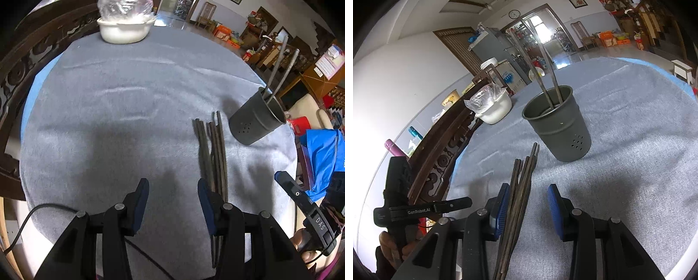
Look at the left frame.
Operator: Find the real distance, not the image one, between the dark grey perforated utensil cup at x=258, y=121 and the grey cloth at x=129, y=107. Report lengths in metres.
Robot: I'd say 0.211 m.
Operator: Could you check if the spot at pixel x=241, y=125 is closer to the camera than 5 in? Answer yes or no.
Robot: no
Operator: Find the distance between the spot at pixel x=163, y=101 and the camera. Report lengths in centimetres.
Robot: Around 22.4 cm.
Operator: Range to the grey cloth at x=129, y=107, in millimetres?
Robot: Roughly 198 mm.
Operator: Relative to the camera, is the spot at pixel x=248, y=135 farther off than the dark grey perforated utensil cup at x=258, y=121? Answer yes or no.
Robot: yes
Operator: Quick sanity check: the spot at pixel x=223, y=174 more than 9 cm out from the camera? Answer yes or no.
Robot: yes
